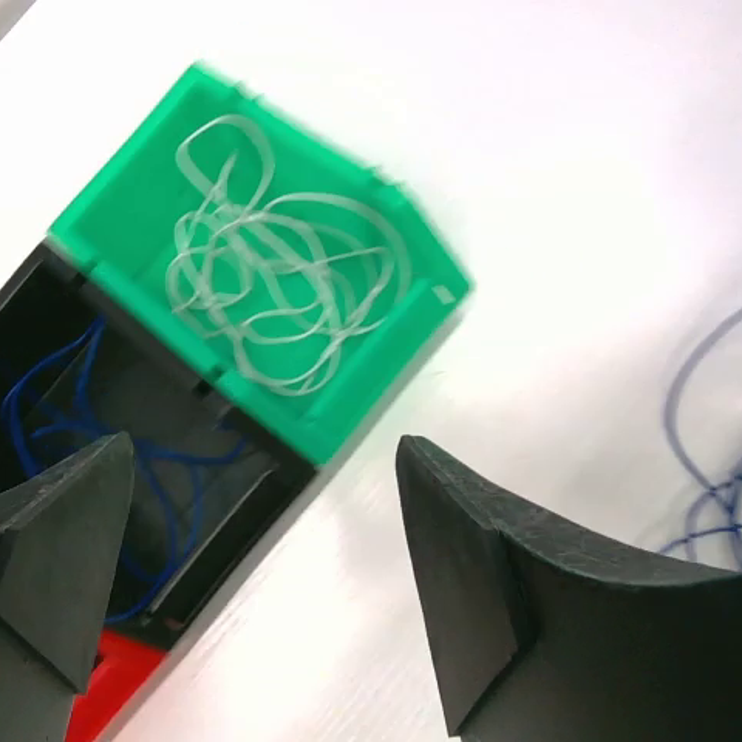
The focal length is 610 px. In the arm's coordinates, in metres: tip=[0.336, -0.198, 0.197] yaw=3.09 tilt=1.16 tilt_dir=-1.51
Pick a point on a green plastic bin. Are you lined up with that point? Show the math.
Green plastic bin: at (116, 228)
Where the gripper would land if it went straight down: (360, 496)
Offset right in the image ≈ -0.118 m
Offset up in the image ≈ 0.140 m
Image right, in the arm's axes = (cos(yaw), sin(yaw)) = (cos(3.09), sin(3.09)) = (-0.999, 0.052)
Image up, in the arm's axes = (-sin(yaw), cos(yaw)) = (-0.052, -0.999)
Move = offset right × image right + offset up × image up = -0.118 × (-0.999, 0.052) + 0.140 × (-0.052, -0.999) = (0.111, -0.146) m
Goal = tip + move = (0.336, -0.198) + (0.111, -0.146) = (0.447, -0.344) m
Length of the move = √(0.111² + (-0.146)²) = 0.183 m
Lined up (within 0.02 m)? 0.183 ≥ 0.02, so no
